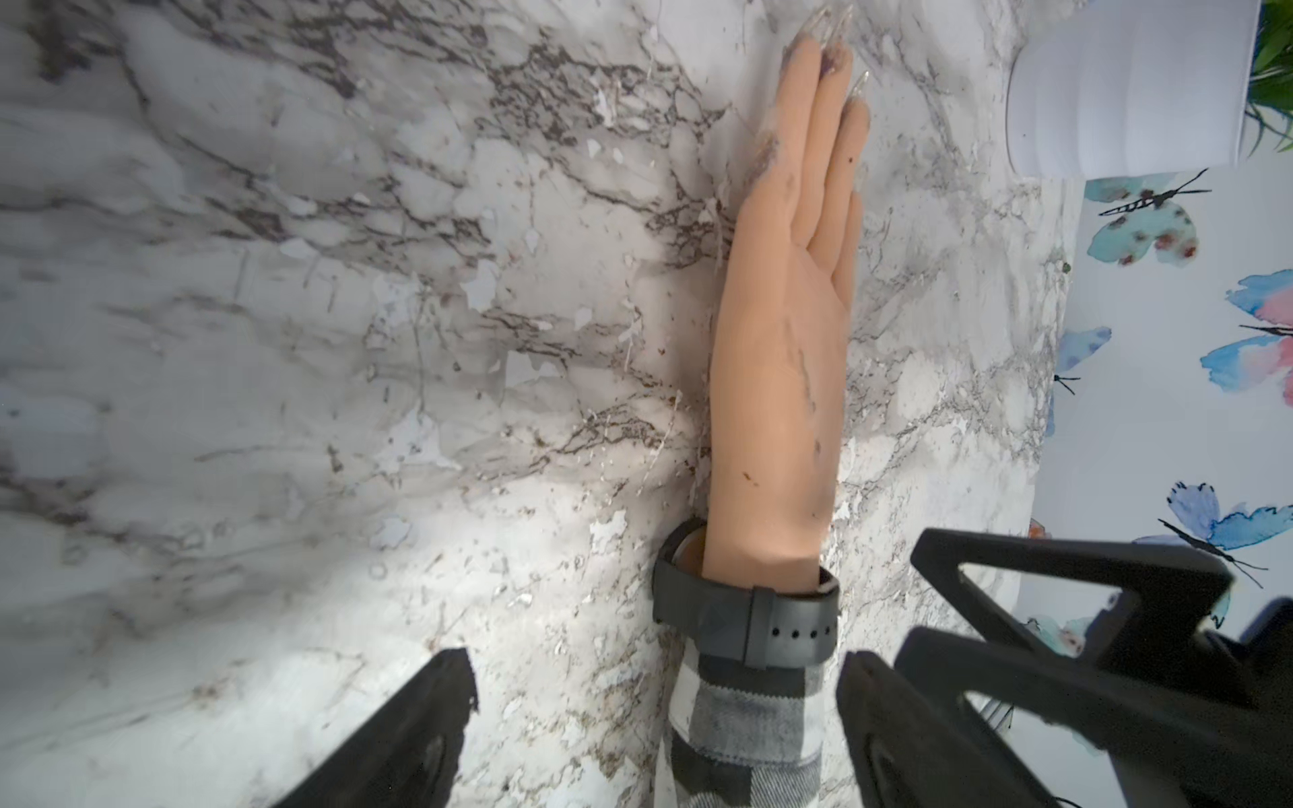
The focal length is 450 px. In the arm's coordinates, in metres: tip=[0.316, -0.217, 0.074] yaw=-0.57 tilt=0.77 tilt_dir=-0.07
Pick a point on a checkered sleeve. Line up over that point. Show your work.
Checkered sleeve: pixel (743, 733)
Spot straight below the gripper: (526, 567)
Error right in the picture: about 0.049 m
Error up in the picture: about -0.051 m
Picture right, in the arm's axes = (cos(yaw), sin(yaw)) = (cos(-0.57), sin(-0.57)) = (0.842, -0.540)
Picture up, in the arm's axes = (-sin(yaw), cos(yaw)) = (0.540, 0.842)
Move = error right * picture right + error up * picture up = 0.049 * (0.842, -0.540) + (-0.051) * (0.540, 0.842) = (0.014, -0.069) m
New position = tip + move = (0.316, -0.217) + (0.014, -0.069) = (0.330, -0.286) m
Length of the move = sqrt(0.014^2 + (-0.069)^2) = 0.070 m
Already lined up (within 0.02 m)? 0.070 >= 0.02, so no
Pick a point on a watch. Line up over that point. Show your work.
Watch: pixel (756, 627)
Spot straight below the gripper: (526, 567)
Error right in the picture: about 0.053 m
Error up in the picture: about -0.018 m
Picture right, in the arm's axes = (cos(yaw), sin(yaw)) = (cos(-0.57), sin(-0.57)) = (0.842, -0.540)
Picture up, in the arm's axes = (-sin(yaw), cos(yaw)) = (0.540, 0.842)
Move = error right * picture right + error up * picture up = 0.053 * (0.842, -0.540) + (-0.018) * (0.540, 0.842) = (0.035, -0.044) m
New position = tip + move = (0.316, -0.217) + (0.035, -0.044) = (0.351, -0.261) m
Length of the move = sqrt(0.035^2 + (-0.044)^2) = 0.056 m
Already lined up (within 0.02 m)? 0.056 >= 0.02, so no
